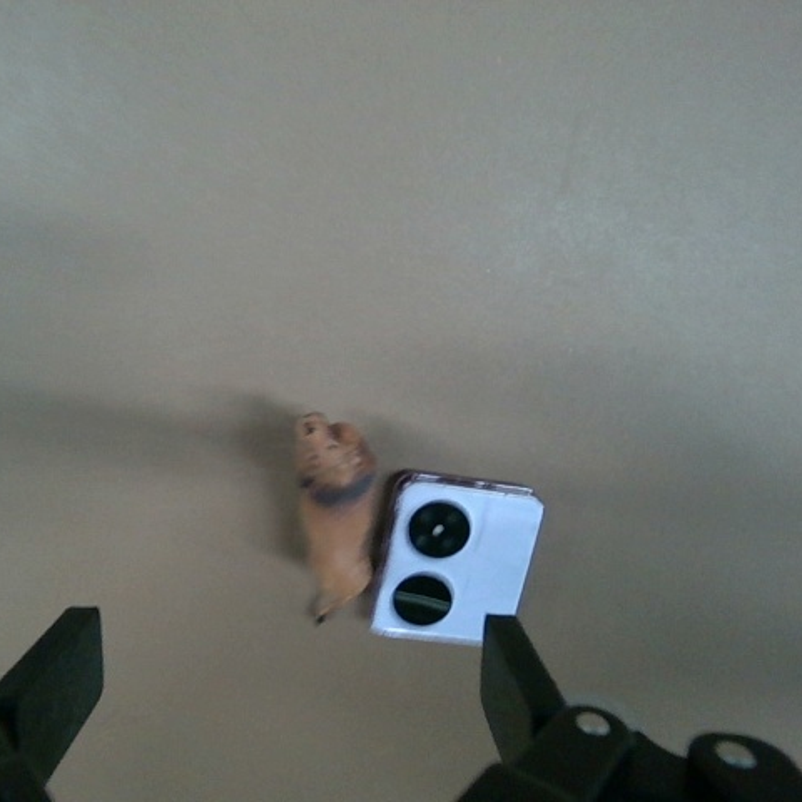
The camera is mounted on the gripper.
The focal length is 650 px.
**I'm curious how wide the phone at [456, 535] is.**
0.074 metres

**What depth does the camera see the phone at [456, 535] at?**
0.312 metres

